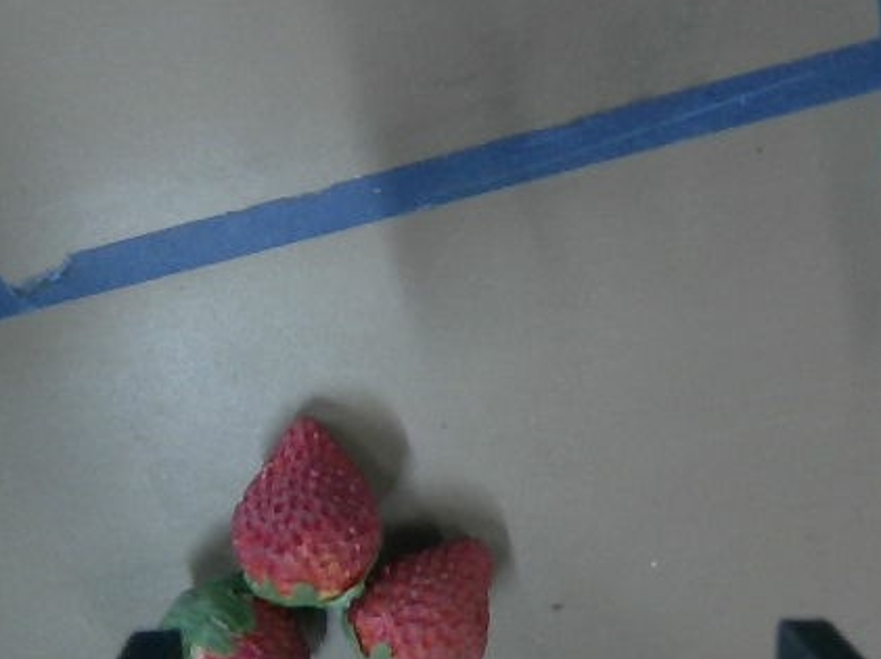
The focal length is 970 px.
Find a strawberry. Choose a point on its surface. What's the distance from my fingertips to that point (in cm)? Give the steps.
Where the fingertips would meet: at (474, 647), depth ≈ 16.0 cm
Strawberry: at (306, 534), depth ≈ 19.8 cm
Ahead = object depth - fingertip depth = 19.8 - 16.0 = 3.8 cm
Right of the fingertips ≈ -3.1 cm
Down from the fingertips ≈ -1.0 cm
Straight-line distance = sqrt(ahead^2 + right^2 + down^2) = sqrt(3.8^2 + (-3.1)^2 + (-1.0)^2) = 5.0 cm
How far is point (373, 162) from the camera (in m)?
0.20
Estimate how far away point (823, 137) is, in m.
0.19
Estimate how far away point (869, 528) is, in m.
0.22
